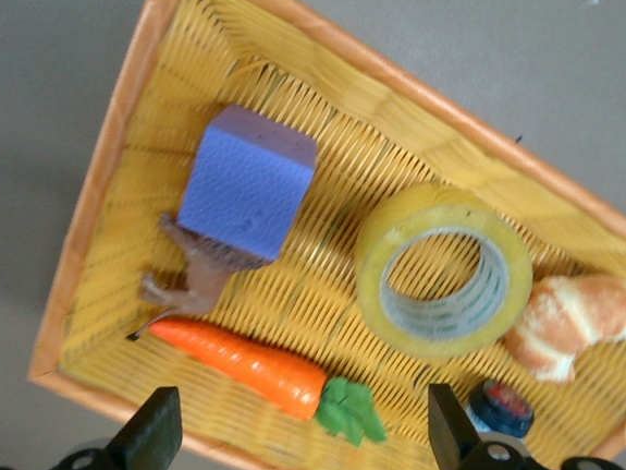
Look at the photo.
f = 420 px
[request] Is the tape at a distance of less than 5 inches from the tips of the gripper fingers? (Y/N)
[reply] N
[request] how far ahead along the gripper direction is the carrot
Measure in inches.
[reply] 5.9 inches
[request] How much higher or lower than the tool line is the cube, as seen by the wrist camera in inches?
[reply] up: 3.2 inches
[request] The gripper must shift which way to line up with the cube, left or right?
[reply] left
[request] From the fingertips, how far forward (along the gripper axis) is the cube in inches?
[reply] 2.7 inches
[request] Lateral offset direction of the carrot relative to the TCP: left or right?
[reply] left
